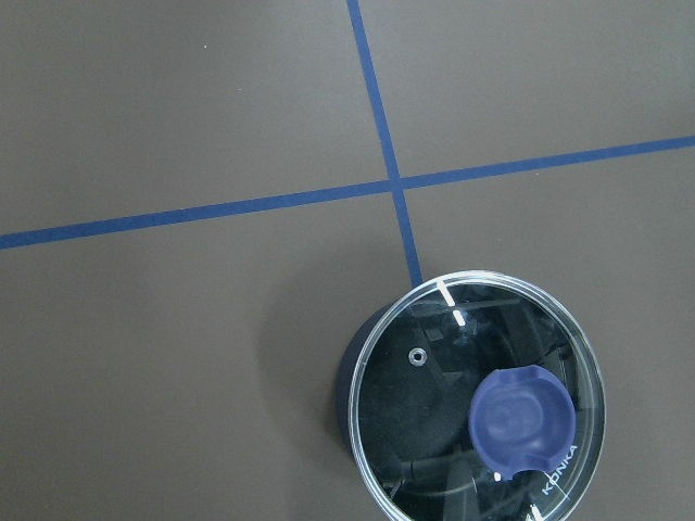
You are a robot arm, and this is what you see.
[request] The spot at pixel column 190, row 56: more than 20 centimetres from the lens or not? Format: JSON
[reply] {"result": true}
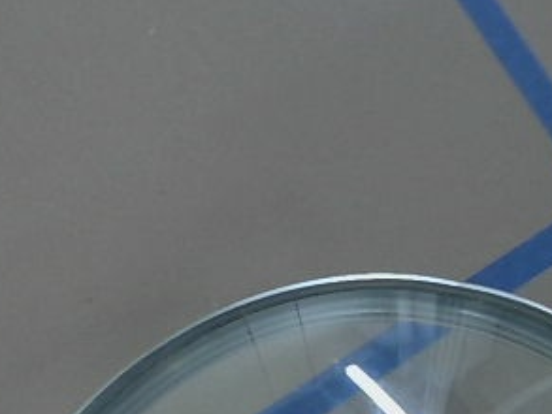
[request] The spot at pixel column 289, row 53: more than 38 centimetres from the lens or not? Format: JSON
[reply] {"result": false}
